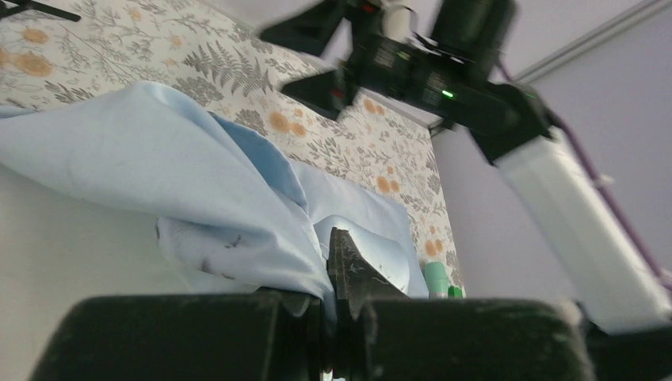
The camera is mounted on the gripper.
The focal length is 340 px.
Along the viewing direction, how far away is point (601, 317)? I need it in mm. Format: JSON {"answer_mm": 302}
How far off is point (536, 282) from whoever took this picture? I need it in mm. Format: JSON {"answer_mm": 753}
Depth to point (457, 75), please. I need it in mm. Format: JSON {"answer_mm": 320}
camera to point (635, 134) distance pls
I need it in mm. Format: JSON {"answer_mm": 672}
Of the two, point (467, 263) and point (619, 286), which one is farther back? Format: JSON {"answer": "point (467, 263)"}
